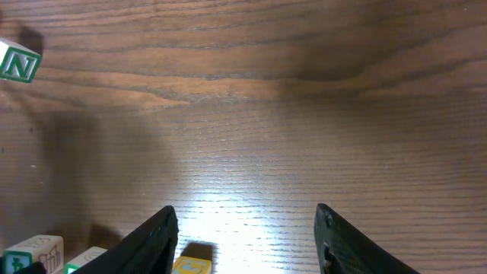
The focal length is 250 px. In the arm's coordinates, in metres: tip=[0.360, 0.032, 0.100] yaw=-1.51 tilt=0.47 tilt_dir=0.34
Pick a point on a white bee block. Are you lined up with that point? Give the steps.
White bee block: at (41, 250)
Where the gripper would land: (260, 181)
Gap right in the image: about -0.188 m
Gap up in the image: about -0.062 m
Image right, in the arm's axes = (cos(yaw), sin(yaw)) = (cos(-1.51), sin(-1.51)) = (0.061, -0.998)
Image up, in the arm's axes = (-sin(yaw), cos(yaw)) = (0.998, 0.061)
Move = gap right * image right + gap up * image up = -0.188 * (0.061, -0.998) + (-0.062) * (0.998, 0.061) = (-0.073, 0.184) m
Goal = tip + move = (0.360, 0.032) + (-0.073, 0.184) = (0.287, 0.216) m
Length of the move = sqrt((-0.073)^2 + 0.184^2) = 0.198 m
Lined up (within 0.02 m)? 0.198 >= 0.02, so no
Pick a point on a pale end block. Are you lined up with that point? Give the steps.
Pale end block: at (20, 60)
Where the gripper would land: (260, 181)
Gap right in the image: about -0.212 m
Gap up in the image: about 0.104 m
Image right, in the arm's axes = (cos(yaw), sin(yaw)) = (cos(-1.51), sin(-1.51)) = (0.061, -0.998)
Image up, in the arm's axes = (-sin(yaw), cos(yaw)) = (0.998, 0.061)
Move = gap right * image right + gap up * image up = -0.212 * (0.061, -0.998) + 0.104 * (0.998, 0.061) = (0.091, 0.218) m
Goal = tip + move = (0.360, 0.032) + (0.091, 0.218) = (0.451, 0.250) m
Length of the move = sqrt(0.091^2 + 0.218^2) = 0.236 m
Lined up (within 0.02 m)? 0.236 >= 0.02, so no
